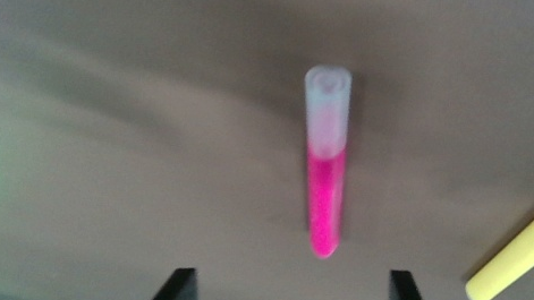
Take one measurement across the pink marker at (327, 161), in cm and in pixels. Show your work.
Actual size ≈ 1.5 cm
Endpoints: (307, 161), (344, 161)
Apparent size = 344 − 307 = 37 px
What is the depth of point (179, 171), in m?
0.22
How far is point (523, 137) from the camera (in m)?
0.16
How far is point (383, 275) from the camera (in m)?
0.28
